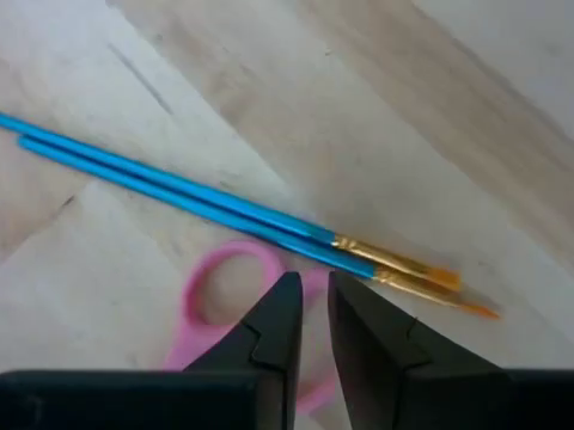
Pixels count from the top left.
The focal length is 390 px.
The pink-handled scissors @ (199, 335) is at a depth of 4.9 in.
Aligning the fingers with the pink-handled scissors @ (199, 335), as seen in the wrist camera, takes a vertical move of 0.9 in down.
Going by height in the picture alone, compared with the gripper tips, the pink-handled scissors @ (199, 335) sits lower.
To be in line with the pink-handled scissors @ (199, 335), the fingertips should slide 1.4 in to the left.
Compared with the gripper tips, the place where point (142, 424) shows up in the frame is lower.
